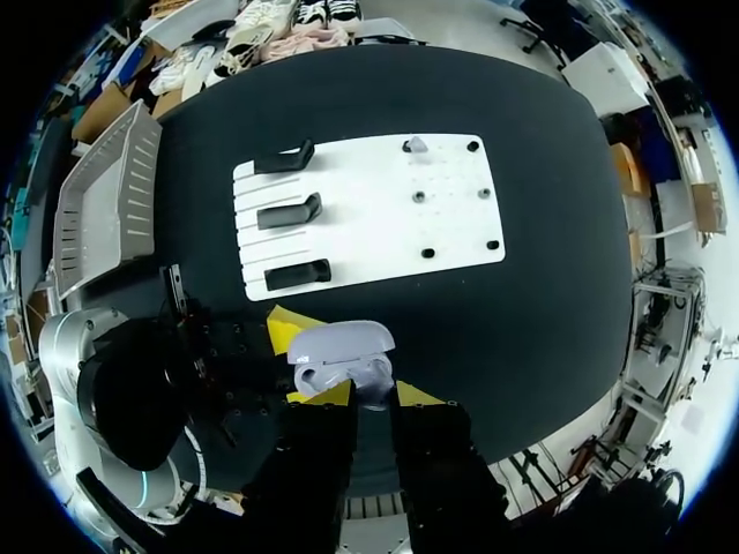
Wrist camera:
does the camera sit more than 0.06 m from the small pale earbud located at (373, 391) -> yep
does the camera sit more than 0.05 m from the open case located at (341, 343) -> yep
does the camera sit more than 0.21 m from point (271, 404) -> nope
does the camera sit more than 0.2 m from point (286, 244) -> yep
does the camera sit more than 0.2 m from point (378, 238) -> yep
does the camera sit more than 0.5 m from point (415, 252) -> nope
